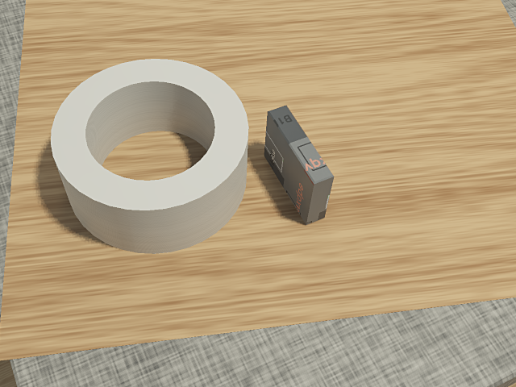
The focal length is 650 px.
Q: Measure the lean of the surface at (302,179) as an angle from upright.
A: about 0 degrees
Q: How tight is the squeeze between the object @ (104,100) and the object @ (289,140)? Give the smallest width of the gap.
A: about 14 mm
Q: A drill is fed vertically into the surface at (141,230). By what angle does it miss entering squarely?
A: about 90 degrees
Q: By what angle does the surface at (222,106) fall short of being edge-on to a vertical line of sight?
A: about 90 degrees
